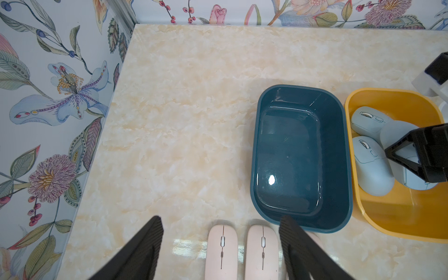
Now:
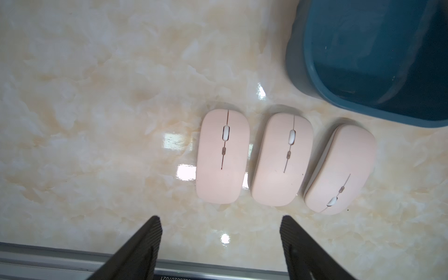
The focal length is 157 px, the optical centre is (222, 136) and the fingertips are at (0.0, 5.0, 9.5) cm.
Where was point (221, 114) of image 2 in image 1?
[219, 228]
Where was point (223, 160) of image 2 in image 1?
[222, 261]
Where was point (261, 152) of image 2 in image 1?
[246, 254]
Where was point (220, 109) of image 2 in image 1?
[219, 224]
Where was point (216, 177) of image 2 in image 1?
[218, 276]
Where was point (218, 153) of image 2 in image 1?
[218, 256]
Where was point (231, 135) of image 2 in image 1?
[226, 242]
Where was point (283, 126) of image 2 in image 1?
[257, 234]
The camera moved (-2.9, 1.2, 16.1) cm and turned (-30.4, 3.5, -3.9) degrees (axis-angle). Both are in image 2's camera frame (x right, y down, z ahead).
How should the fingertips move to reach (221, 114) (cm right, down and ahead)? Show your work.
In image 1: (219, 228)
Lens distortion: small, but non-square pixels can throw off triangulation
Depth by eye ≈ 17.2 cm
Right of the camera ≈ -0.1 cm
Down from the camera ≈ -2.2 cm
From the fingertips = (right, down, depth) - fingertips = (-0.1, -2.2, 17.2) - (0.0, 5.0, 9.5) = (-0.1, -7.2, 7.7) cm
Is that point where the fingertips would close? no
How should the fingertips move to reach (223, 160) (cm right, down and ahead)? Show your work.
In image 1: (222, 261)
Lens distortion: small
Without the rotation = (222, 261) rotated by (30.4, -3.5, 3.9) degrees = (209, 158)
Shift in x = 209 - 223 = -14 px
Pixels from centre = 209 - 222 = -13 px
Depth = (focal length × move right - pixels from centre × move ahead) / shift = (157 × (-2.9) - (-13) × 16.1) / (-14) = (-455.3 - (-209.3)) / (-14) = -246 / (-14) = 17.6 cm
Right of the camera ≈ 0.2 cm
Down from the camera ≈ 2.5 cm
From the fingertips = (right, down, depth) - fingertips = (0.2, 2.5, 17.6) - (0.0, 5.0, 9.5) = (0.2, -2.5, 8.1) cm
Is that point where the fingertips would close? no
